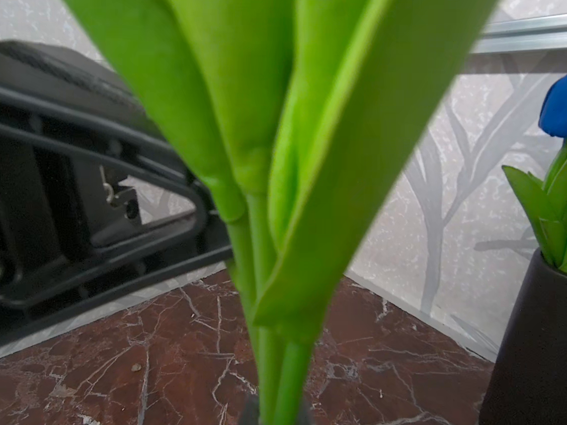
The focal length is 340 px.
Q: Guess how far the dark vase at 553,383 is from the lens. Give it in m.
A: roughly 0.297 meters
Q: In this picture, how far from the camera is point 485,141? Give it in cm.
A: roughly 46.5 centimeters
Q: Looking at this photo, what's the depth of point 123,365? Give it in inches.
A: roughly 19.3 inches
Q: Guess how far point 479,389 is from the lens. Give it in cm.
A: roughly 43.8 centimeters
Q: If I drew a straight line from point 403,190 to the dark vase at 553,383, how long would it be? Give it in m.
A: roughly 0.332 meters
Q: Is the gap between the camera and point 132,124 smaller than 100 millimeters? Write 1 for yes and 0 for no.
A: 1
